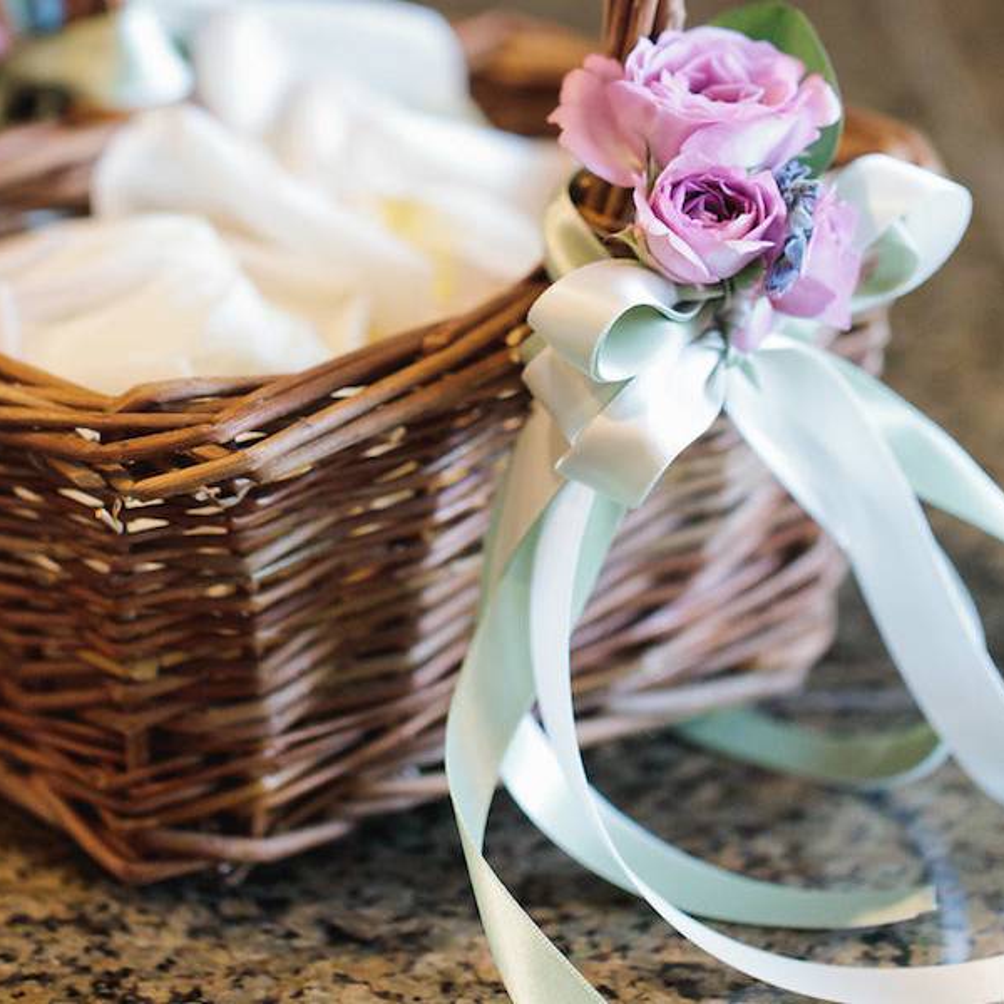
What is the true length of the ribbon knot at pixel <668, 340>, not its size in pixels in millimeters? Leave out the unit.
93
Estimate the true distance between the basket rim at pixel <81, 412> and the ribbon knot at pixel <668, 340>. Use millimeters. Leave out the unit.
116
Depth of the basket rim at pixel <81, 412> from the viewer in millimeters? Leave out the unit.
595
